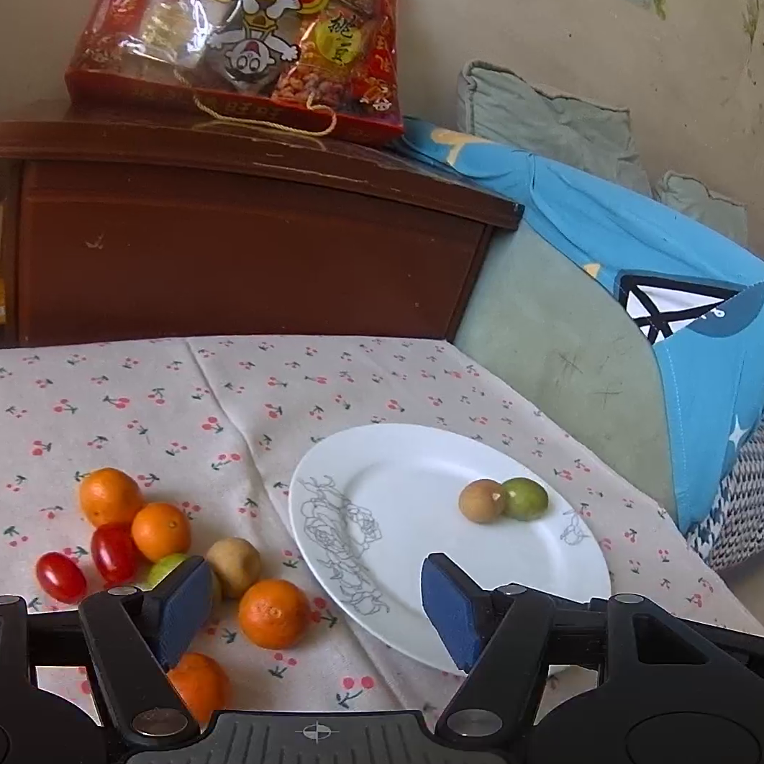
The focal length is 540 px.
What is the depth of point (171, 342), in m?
0.411
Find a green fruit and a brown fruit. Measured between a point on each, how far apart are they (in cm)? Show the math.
Green fruit: at (527, 498), depth: about 32.7 cm
Brown fruit: at (483, 498), depth: about 31.9 cm
Difference in the image plane: about 3.3 cm
Depth difference = 32.7 - 31.9 = 0.8 cm
Straight-line distance = sqrt(difference in the image plane^2 + depth difference^2) = sqrt(3.3^2 + 0.8^2) = 3.4 cm
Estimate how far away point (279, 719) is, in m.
0.062
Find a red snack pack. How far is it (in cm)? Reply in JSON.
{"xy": [280, 31], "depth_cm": 46.5}
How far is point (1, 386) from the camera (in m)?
0.318
